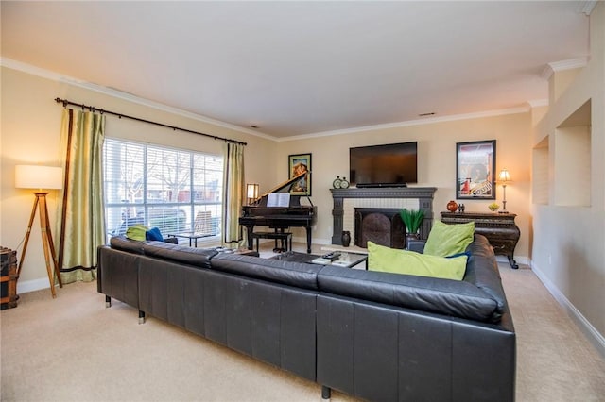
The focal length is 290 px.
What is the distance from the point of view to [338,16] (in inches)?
95.1

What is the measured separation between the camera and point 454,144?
539 cm

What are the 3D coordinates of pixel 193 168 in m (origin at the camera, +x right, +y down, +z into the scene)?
(-2.03, -0.61, 5.41)

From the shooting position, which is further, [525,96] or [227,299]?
[525,96]

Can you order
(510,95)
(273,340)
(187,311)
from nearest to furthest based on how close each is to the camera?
1. (273,340)
2. (187,311)
3. (510,95)

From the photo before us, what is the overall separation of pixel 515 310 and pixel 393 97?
10.3ft

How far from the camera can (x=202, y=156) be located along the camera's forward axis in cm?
557

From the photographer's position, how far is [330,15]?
7.88ft

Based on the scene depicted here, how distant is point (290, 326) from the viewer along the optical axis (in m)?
1.67

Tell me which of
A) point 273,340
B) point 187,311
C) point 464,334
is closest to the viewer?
point 464,334

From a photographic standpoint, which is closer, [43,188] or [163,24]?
[163,24]

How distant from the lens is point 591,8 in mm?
2277

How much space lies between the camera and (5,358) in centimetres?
208

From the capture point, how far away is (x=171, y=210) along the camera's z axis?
16.6ft

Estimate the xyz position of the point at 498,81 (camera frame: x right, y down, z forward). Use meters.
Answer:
(2.53, -1.54, 3.74)

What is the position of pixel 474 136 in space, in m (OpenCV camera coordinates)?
(3.09, -1.17, 5.23)

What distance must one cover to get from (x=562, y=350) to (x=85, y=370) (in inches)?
135

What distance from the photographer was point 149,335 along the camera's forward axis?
2.40 m

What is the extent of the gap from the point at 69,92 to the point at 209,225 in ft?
9.72

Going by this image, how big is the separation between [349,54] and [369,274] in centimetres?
244

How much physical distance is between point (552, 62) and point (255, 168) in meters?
5.27

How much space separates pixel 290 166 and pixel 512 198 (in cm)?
458
